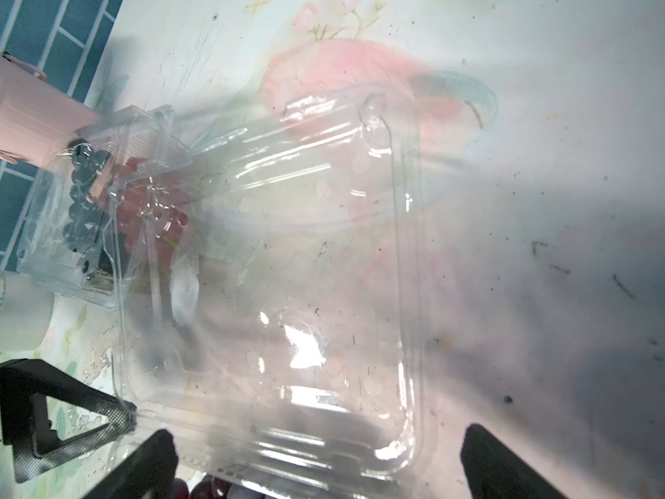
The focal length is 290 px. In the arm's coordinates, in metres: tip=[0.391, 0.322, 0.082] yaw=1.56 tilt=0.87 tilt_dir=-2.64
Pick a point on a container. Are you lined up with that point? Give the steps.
Container: at (267, 355)
Spot straight below the gripper: (377, 406)
Gap right in the picture ≈ -0.072 m
Gap up in the picture ≈ 0.023 m
Picture right, in the arm's axes = (cos(yaw), sin(yaw)) = (cos(1.56), sin(1.56)) = (0.011, 1.000)
Picture up, in the arm's axes = (-sin(yaw), cos(yaw)) = (-1.000, 0.011)
Move = gap right · picture right + gap up · picture up = -0.072 · (0.011, 1.000) + 0.023 · (-1.000, 0.011) = (-0.024, -0.072) m
New position = tip + move = (0.391, 0.322) + (-0.024, -0.072) = (0.367, 0.250) m
Distance to move = √((-0.024)² + (-0.072)²) = 0.076 m
Lined up (within 0.02 m)? 0.076 ≥ 0.02, so no
